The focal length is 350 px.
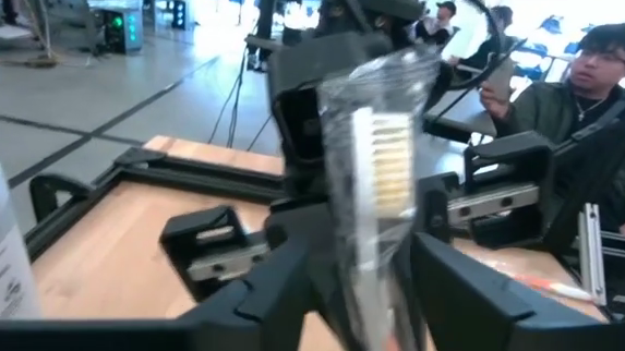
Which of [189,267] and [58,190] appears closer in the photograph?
[189,267]

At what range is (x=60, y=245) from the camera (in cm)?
41.2

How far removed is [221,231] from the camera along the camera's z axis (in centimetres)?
16.6

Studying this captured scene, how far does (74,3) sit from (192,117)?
217.1 cm

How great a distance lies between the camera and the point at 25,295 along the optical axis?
0.628 ft

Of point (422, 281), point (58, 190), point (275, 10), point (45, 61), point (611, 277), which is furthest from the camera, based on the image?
point (45, 61)

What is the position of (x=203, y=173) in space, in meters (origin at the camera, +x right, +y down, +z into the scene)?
(-0.178, -0.002, 0.586)

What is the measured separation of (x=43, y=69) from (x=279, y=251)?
4.103 m

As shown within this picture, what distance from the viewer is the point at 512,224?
170mm

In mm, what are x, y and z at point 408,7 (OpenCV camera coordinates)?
(52, -92, 192)

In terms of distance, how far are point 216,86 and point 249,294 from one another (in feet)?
12.654

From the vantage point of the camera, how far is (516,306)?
6.0 cm

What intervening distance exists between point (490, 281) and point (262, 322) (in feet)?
0.152

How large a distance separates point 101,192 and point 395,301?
1.672 ft

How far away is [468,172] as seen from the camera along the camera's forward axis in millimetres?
159

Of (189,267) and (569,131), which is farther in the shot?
(569,131)

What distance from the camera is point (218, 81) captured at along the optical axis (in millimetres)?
3840

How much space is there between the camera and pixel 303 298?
0.093 meters

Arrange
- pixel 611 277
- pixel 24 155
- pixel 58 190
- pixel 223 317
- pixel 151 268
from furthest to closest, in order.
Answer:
pixel 24 155
pixel 611 277
pixel 58 190
pixel 151 268
pixel 223 317

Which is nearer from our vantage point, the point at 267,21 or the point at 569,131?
the point at 267,21

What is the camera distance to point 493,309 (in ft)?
0.200

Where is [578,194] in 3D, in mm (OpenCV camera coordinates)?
(418, 30, 534)

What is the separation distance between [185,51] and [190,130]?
98.52 inches
